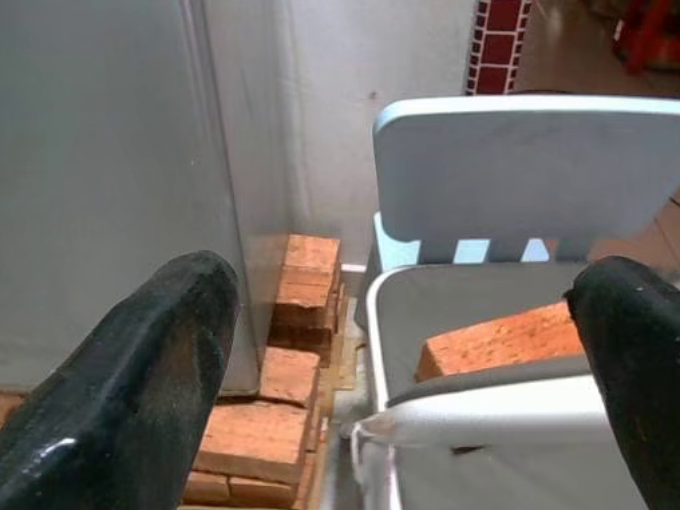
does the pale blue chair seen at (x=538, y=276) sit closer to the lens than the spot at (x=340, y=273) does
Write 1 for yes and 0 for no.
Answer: 1
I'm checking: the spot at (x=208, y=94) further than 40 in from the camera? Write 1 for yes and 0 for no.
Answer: 0
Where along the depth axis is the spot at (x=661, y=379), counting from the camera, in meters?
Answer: 0.073 m
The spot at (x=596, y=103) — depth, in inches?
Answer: 20.8 in
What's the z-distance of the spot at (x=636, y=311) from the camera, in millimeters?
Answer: 80 mm
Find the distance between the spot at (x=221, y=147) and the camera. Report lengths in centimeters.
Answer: 52.8 cm
